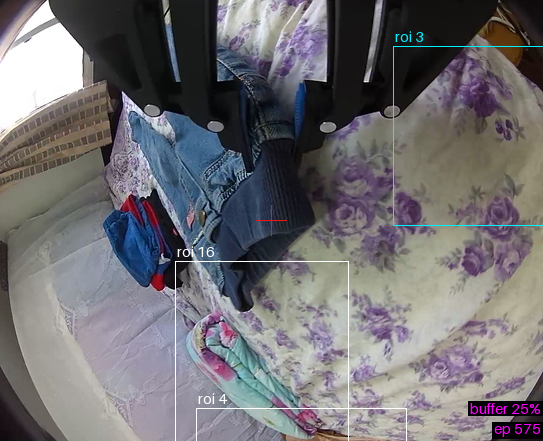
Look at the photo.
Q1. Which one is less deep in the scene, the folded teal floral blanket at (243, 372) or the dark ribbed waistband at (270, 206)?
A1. The dark ribbed waistband.

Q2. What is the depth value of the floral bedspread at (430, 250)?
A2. 3.3 inches.

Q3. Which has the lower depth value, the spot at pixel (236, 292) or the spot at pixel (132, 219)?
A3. The spot at pixel (236, 292).

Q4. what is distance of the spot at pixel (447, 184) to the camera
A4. 2.8 inches.

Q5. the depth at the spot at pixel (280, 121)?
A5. 4.0 inches.

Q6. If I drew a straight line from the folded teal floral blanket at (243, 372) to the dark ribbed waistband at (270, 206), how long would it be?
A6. 18.1 inches.

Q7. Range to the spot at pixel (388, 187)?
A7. 3.7 inches.

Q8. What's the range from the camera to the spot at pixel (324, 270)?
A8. 6.0 inches.

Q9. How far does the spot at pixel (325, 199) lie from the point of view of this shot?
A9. 4.9 inches.

